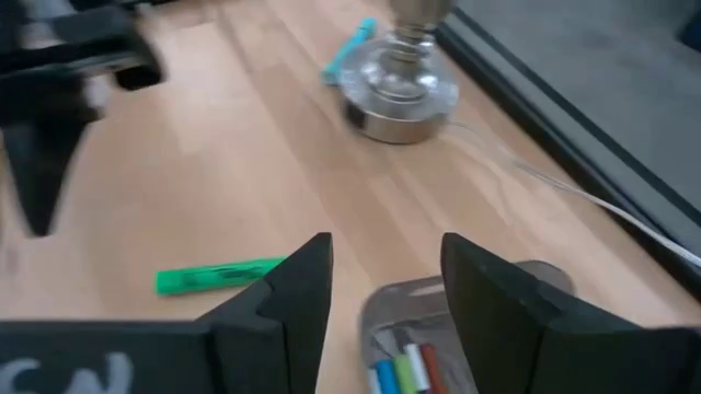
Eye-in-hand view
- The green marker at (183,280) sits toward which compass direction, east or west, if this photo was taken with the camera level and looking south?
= east
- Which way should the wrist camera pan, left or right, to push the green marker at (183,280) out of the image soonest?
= right
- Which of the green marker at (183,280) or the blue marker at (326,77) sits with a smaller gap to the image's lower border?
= the green marker
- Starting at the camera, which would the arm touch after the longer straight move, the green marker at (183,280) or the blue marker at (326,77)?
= the blue marker
